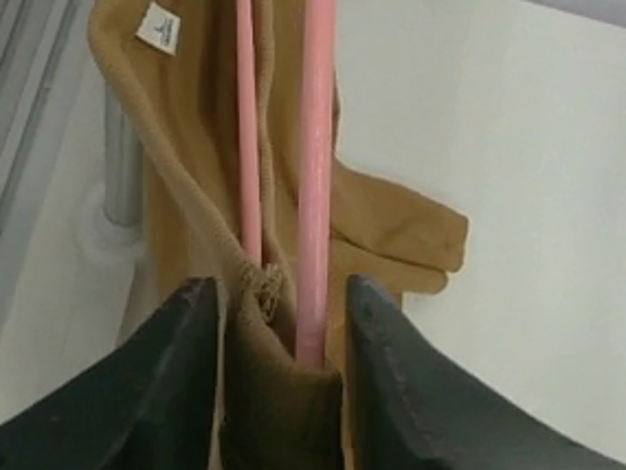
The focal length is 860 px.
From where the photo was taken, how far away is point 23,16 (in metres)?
0.60

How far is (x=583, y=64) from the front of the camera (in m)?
0.66

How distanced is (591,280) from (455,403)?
1.777 feet

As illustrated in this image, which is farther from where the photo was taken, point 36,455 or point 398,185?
point 398,185

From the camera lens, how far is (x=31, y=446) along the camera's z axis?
7.7cm

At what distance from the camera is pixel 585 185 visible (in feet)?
2.05

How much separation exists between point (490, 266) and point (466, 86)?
136 mm

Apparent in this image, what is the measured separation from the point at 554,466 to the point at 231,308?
0.245 feet

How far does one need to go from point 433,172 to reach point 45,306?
0.907ft

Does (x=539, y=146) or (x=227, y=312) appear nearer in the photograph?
(x=227, y=312)

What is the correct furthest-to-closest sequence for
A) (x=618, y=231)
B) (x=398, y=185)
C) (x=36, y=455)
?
(x=618, y=231) → (x=398, y=185) → (x=36, y=455)

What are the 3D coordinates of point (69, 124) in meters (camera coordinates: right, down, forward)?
(-0.164, -0.075, 0.568)

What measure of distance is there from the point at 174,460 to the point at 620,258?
22.36 inches

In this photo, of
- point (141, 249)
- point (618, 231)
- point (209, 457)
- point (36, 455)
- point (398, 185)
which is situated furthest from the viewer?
point (618, 231)

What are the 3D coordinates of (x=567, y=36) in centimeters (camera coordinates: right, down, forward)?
(19.6, -15.3, 66.0)

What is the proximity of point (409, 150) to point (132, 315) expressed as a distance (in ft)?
0.73

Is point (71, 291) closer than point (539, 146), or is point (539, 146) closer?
point (71, 291)

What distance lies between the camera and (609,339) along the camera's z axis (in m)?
0.59

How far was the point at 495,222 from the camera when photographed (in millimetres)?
602

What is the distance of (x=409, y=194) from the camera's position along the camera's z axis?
571 mm

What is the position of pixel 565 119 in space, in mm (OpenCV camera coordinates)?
(186, -86, 637)

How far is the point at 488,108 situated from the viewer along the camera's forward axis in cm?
62.8

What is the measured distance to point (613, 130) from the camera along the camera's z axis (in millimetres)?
643
